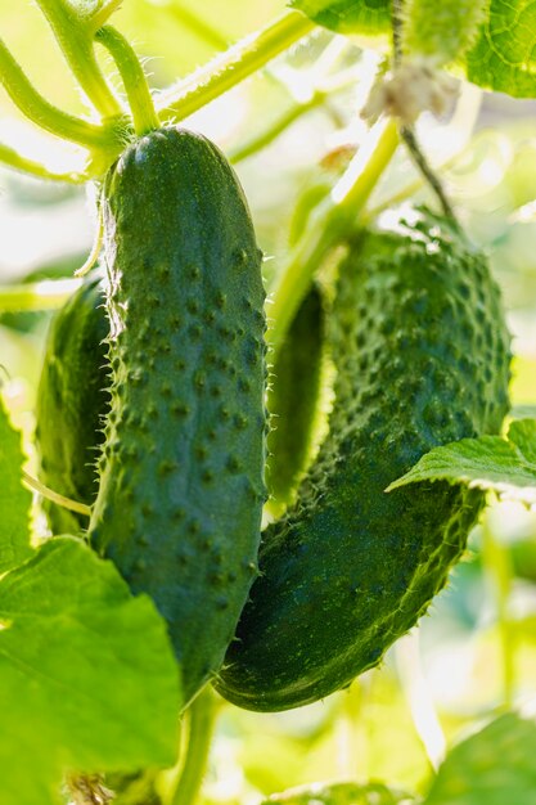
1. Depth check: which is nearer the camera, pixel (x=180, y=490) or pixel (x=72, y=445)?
pixel (x=180, y=490)
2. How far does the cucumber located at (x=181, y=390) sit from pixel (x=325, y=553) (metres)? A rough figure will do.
0.06 m
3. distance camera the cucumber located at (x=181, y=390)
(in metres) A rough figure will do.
0.35 m
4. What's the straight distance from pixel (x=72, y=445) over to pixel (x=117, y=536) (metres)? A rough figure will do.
0.08 m
